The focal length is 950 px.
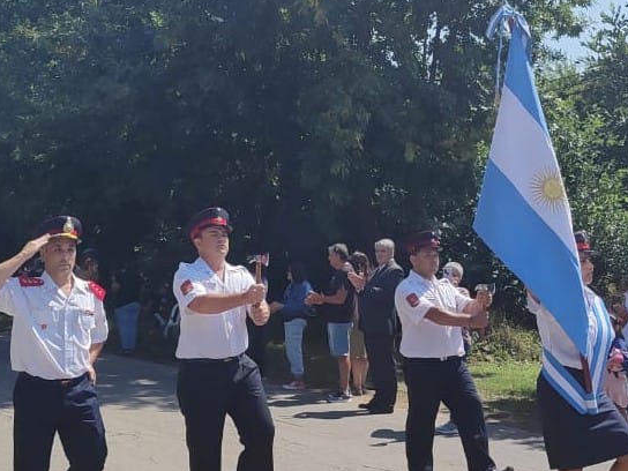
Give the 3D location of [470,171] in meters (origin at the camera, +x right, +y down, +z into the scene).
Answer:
(2.56, -1.05, 15.68)

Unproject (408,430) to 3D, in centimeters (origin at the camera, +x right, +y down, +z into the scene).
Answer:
(67, 138, 675)

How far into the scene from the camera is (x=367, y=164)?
1500 cm

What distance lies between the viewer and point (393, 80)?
14.3 metres

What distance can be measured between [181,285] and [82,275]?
838 centimetres

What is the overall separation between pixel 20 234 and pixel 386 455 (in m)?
18.2

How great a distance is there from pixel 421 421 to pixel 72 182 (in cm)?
1453

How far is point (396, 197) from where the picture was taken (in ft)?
54.9

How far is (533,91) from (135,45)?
37.6 ft

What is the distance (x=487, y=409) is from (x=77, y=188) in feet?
37.0

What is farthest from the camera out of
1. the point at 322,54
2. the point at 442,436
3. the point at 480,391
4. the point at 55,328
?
the point at 322,54

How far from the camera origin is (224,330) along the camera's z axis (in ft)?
18.0

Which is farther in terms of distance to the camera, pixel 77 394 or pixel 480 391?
pixel 480 391

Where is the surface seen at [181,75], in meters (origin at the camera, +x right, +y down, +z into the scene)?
(-2.14, -2.59, 15.44)

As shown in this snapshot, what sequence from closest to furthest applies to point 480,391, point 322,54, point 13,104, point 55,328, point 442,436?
point 55,328
point 442,436
point 480,391
point 322,54
point 13,104

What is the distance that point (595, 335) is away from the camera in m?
5.27

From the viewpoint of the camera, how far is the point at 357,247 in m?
17.2

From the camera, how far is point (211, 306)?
208 inches

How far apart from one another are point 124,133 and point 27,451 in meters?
12.1

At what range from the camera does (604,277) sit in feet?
62.3

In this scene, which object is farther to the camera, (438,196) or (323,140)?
(438,196)

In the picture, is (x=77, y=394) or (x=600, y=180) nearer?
(x=77, y=394)

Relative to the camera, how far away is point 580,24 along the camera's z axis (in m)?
16.5
